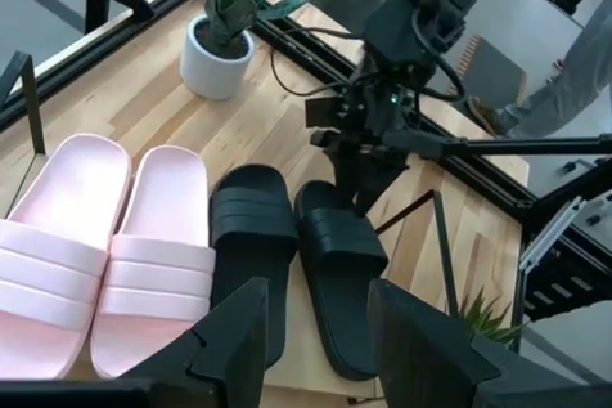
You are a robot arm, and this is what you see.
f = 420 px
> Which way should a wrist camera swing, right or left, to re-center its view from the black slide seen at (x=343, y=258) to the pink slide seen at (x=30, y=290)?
Left
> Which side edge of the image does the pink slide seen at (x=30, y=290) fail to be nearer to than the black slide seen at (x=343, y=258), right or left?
Right
